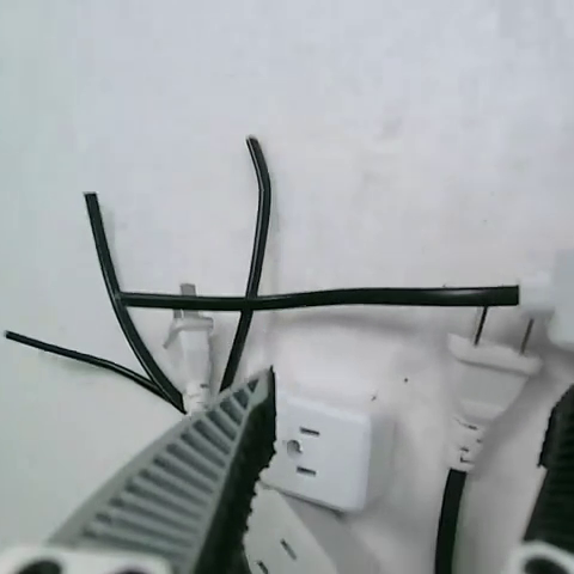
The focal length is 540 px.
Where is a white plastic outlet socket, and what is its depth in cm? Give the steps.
Location: (334, 447)
Endpoints: (320, 504), (339, 400)
Size in pixels = sqrt((339 - 320)^2 + (504 - 400)^2) = 106 px
Actual size: about 3.1 cm
Distance = focal length * actual size / size in pixels = 540 * 3.1 / 106 = 15.8 cm
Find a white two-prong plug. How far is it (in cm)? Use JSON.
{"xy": [490, 371], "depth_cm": 14.3}
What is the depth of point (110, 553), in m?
0.080
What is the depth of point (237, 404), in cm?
11.6
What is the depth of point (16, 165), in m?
0.215
